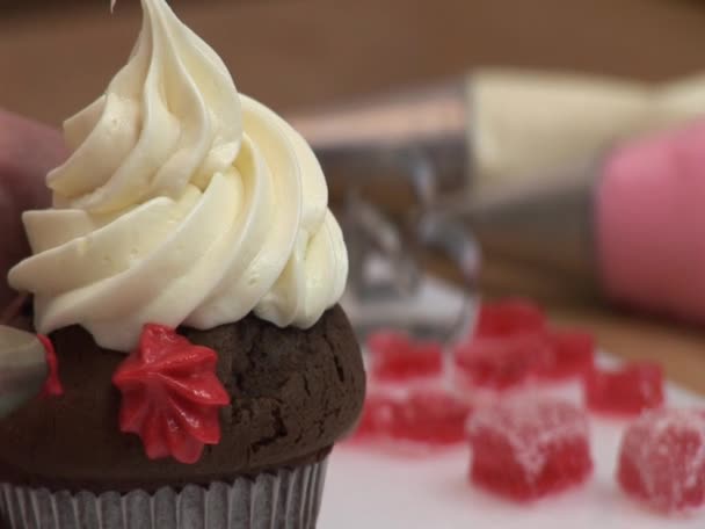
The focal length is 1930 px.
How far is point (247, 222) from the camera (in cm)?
30.5
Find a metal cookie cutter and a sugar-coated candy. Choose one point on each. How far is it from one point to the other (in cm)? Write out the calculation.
Metal cookie cutter: at (402, 268), depth ≈ 49.0 cm
Sugar-coated candy: at (529, 448), depth ≈ 35.7 cm
Offset in the image plane ≈ 3.9 cm
Depth offset = 49.0 - 35.7 = 13.3 cm
Distance = √(offset in the image plane² + depth offset²) = √(3.9² + 13.3²) = 13.9 cm
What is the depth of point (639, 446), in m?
0.351
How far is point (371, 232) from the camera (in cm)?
48.4
